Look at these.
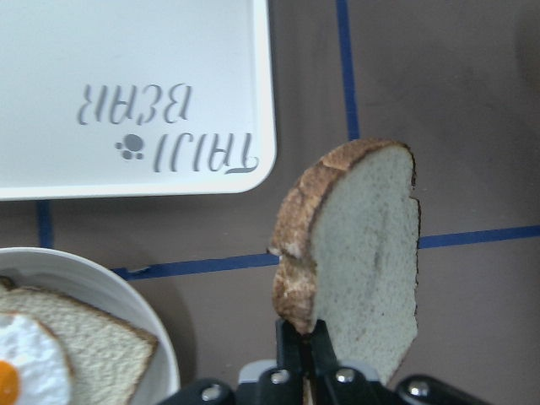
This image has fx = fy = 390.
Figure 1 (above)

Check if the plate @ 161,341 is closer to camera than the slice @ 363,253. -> No
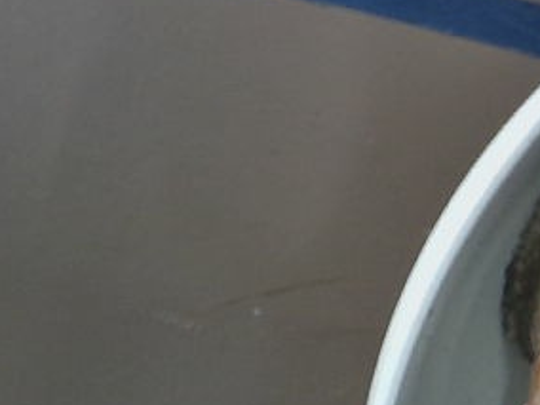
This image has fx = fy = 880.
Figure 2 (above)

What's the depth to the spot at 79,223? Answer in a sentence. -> I'd estimate 16.9 centimetres.
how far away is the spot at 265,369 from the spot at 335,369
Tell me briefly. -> About 1.5 centimetres apart.
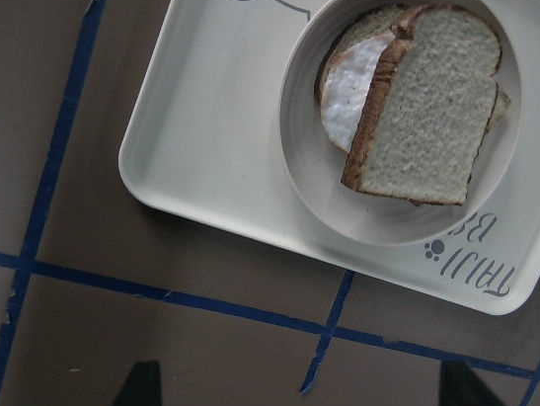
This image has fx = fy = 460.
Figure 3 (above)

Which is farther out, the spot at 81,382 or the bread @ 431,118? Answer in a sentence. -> The spot at 81,382 lies farther out.
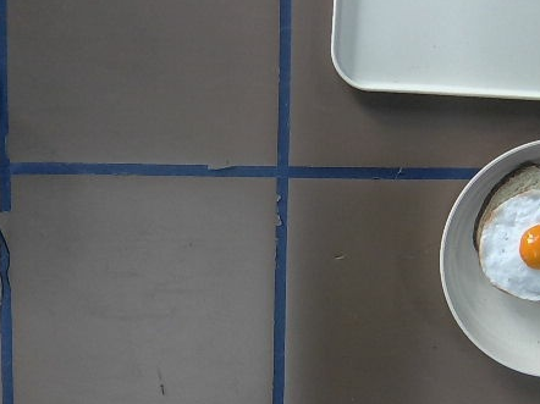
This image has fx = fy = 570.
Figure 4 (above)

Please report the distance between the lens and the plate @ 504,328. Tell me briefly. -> Around 47.8 centimetres.
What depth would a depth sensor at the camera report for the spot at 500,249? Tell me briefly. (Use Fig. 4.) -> 45.6 centimetres from the camera.
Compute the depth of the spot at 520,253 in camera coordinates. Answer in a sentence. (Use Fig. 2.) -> Its depth is about 16.0 centimetres.
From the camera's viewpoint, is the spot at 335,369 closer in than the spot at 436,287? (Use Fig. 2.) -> No
